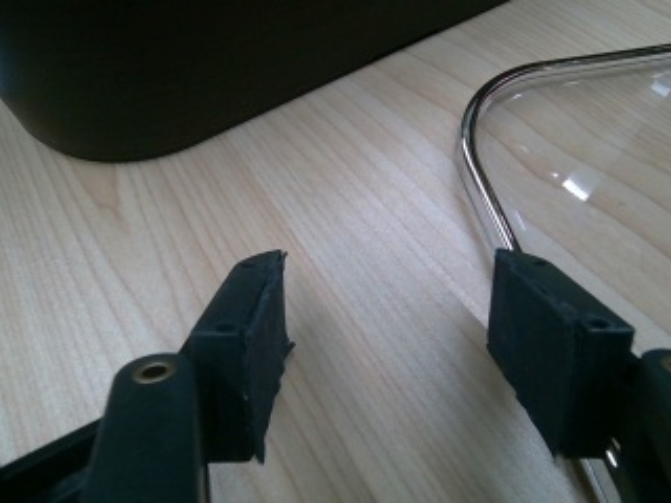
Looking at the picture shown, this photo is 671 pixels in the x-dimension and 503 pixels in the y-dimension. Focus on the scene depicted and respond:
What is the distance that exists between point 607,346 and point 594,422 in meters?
0.013

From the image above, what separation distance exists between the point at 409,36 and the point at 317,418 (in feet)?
0.437

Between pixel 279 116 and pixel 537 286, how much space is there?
103 millimetres

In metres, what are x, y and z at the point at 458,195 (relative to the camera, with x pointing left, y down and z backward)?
(-0.035, -0.016, -0.129)

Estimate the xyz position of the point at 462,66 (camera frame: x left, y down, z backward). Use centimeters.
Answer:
(-4.5, -6.6, -16.0)

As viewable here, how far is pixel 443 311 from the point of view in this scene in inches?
4.38

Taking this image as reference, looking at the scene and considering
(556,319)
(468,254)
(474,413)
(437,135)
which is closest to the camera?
(556,319)

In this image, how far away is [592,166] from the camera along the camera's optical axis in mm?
133

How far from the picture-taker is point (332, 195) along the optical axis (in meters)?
0.131

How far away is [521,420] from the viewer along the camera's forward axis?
0.097m

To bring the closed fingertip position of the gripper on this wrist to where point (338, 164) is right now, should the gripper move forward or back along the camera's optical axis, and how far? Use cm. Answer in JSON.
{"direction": "forward", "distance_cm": 2.5}

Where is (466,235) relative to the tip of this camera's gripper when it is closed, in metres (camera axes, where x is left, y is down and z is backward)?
(-0.023, -0.011, -0.010)

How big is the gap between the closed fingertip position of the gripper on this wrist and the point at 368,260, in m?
0.009

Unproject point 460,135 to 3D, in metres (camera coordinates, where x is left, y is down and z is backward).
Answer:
(-0.039, -0.037, -0.142)

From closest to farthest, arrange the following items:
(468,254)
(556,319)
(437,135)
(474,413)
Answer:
(556,319) → (474,413) → (468,254) → (437,135)

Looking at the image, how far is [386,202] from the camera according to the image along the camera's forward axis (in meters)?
0.129

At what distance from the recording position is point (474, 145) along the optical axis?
137mm

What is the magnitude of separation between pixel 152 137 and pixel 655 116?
15.7 cm

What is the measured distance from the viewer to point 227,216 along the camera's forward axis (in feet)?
0.422

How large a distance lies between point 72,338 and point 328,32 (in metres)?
0.111

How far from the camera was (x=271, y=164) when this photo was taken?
138 mm

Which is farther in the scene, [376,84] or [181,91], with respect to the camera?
[376,84]

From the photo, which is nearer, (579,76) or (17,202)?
(17,202)

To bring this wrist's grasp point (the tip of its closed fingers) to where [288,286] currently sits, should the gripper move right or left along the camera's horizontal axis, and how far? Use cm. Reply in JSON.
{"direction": "left", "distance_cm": 2.4}

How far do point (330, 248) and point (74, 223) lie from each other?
0.072 m

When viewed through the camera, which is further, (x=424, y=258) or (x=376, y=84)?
(x=376, y=84)

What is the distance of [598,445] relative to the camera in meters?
0.067
